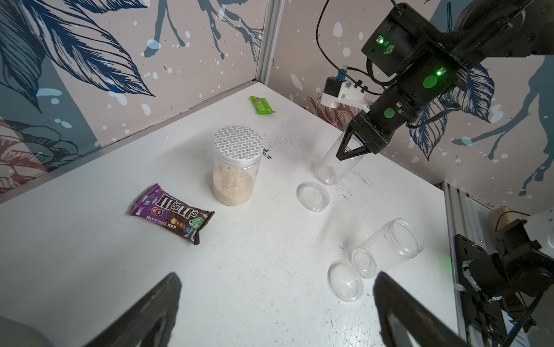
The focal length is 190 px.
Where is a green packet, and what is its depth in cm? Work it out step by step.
Pixel: (262, 105)
Edges: (254, 96), (267, 114)
Span in the image = sqrt((267 - 254)**2 + (114 - 96)**2) = 22 px
Physical span ~ 7.4 cm
Depth = focal length * physical span / span in the image = 190 * 7.4 / 22 = 63.9 cm
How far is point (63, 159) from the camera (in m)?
0.366
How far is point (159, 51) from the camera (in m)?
0.425
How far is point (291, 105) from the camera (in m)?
0.689
